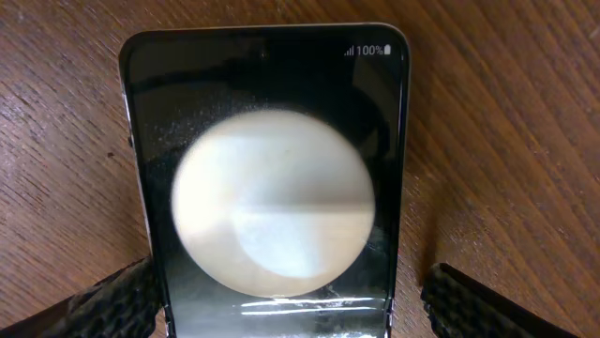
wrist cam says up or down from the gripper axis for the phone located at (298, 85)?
up
